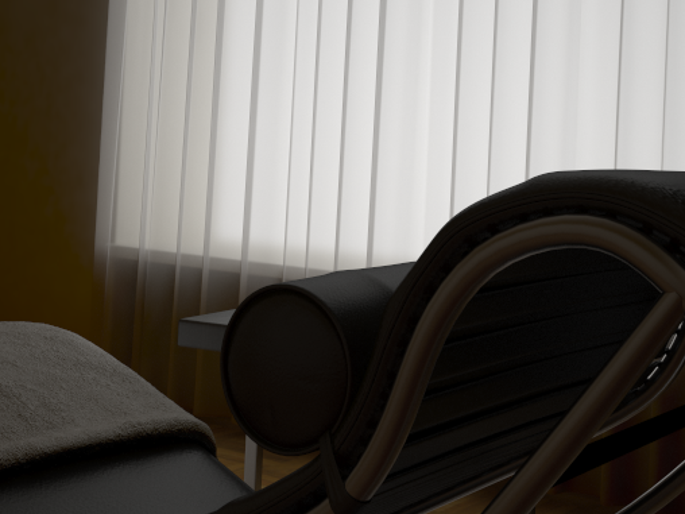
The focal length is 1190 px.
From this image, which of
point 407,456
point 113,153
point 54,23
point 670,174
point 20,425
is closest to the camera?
point 670,174

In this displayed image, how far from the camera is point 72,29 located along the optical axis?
388cm

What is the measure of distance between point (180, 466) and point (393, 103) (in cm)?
157

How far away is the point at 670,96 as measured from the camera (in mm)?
2567

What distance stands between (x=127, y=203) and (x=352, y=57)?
0.94 meters

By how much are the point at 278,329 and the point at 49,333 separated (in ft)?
3.33

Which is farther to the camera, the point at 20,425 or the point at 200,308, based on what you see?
the point at 200,308

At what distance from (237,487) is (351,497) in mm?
809

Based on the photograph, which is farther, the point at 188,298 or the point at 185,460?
the point at 188,298

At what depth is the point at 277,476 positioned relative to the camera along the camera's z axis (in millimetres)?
2998

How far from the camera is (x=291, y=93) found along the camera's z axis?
10.7 feet

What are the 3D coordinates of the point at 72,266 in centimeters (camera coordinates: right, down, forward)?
(-87, 3, 392)

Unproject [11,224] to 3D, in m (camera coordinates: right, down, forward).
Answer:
(-1.12, -0.11, 4.09)

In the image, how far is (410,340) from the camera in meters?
0.84

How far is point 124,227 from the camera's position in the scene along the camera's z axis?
3635mm

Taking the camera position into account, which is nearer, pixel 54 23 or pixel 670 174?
pixel 670 174

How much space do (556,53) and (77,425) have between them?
158cm

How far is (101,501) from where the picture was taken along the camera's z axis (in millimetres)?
1512

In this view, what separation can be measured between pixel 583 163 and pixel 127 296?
1.55 meters

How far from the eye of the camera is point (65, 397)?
167 cm

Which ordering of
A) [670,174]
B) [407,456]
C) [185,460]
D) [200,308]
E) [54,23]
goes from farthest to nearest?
[54,23] → [200,308] → [185,460] → [407,456] → [670,174]

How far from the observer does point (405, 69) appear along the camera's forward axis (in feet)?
9.83

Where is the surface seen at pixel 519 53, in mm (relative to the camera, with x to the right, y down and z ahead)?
(428, -489, 2826)
